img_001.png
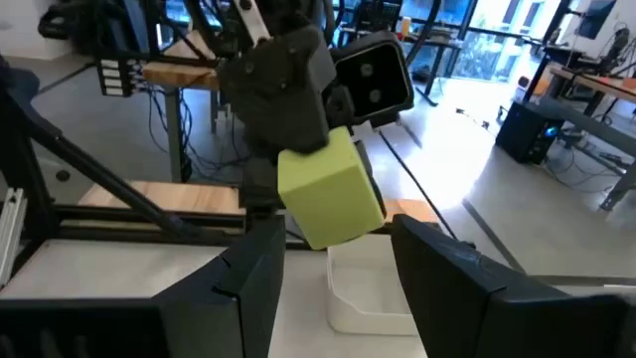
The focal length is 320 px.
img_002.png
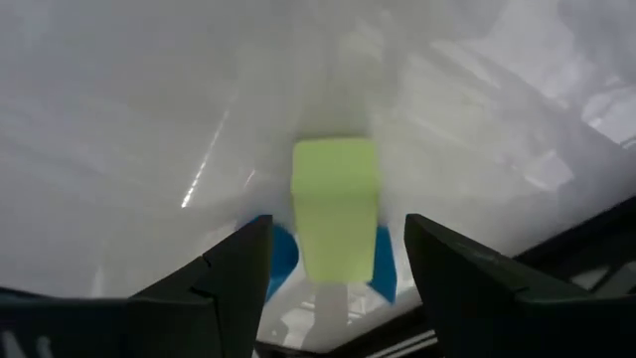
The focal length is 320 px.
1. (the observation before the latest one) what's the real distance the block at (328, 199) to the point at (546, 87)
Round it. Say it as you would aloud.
Four hundred forty-two centimetres
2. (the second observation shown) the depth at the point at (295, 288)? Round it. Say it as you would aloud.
Twenty-one centimetres
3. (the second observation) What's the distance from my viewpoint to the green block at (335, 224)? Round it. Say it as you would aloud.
Twelve centimetres
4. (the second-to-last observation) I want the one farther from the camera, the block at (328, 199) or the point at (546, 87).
The point at (546, 87)
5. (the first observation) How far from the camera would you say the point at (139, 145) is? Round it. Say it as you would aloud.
Two hundred forty-six centimetres
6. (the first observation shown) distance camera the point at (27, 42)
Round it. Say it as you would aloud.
Three hundred fifty centimetres
